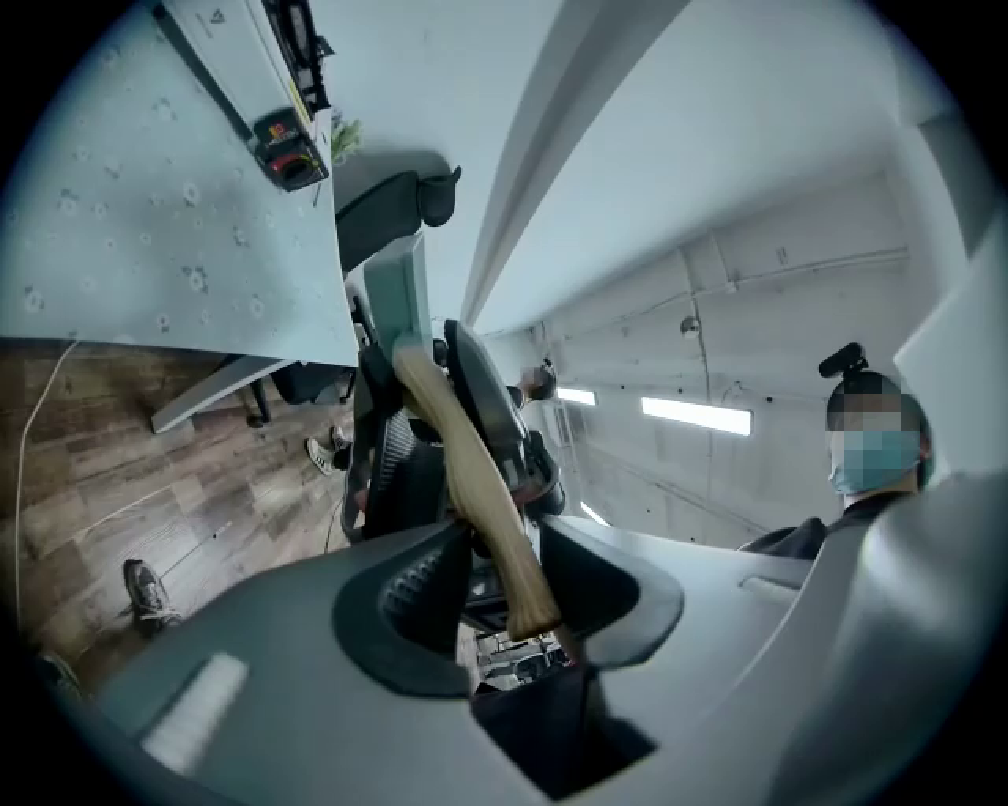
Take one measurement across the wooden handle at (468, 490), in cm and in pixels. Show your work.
Actual size ≈ 2.3 cm
Edges: (451, 499), (501, 476)
Apparent size = sqrt((501 - 451)^2 + (499 - 476)^2) = 55 px
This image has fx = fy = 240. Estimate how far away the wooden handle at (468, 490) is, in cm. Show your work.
Depth = focal length * actual size / apparent size = 240 * 2.3 / 55 = 10.0 cm
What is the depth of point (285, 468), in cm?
95.3
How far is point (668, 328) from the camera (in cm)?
201.2
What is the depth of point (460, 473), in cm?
9.6
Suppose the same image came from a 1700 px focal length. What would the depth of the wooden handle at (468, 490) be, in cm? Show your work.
Depth = focal length * actual size / apparent size = 1700 * 2.3 / 55 = 71.1 cm
